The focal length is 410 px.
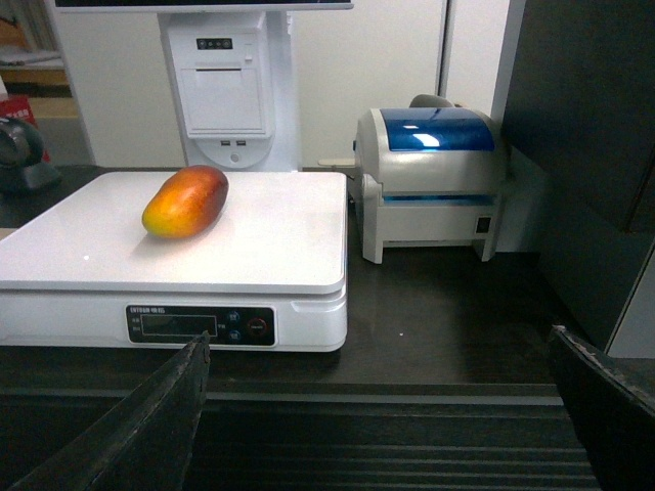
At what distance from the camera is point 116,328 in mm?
367

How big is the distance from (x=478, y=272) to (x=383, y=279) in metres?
0.123

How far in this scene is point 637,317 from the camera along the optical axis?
360 millimetres

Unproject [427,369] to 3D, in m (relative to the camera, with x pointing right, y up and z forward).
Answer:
(0.085, -0.106, 0.383)

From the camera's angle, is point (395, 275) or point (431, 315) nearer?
point (431, 315)

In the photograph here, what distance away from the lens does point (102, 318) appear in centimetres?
36.3

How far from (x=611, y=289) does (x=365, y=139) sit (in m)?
0.310

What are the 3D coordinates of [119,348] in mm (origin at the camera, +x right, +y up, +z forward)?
(-209, -90, 399)

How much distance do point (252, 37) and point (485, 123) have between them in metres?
0.317

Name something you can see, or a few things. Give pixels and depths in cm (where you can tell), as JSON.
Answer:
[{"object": "black checkout", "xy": [430, 318], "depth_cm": 44.7}, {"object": "blue-topped label printer", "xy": [430, 184], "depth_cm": 48.5}, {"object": "mango", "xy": [185, 201], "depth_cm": 39.2}, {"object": "scale", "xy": [257, 240]}]

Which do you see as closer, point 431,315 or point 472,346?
point 472,346

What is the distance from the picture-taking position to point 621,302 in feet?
1.184

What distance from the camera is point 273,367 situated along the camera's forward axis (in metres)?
0.381

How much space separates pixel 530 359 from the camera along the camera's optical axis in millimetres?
391

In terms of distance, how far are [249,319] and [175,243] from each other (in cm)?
11.9

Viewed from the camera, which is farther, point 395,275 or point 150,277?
point 395,275

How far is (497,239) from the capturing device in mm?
542

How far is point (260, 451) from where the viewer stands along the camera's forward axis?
1.344ft
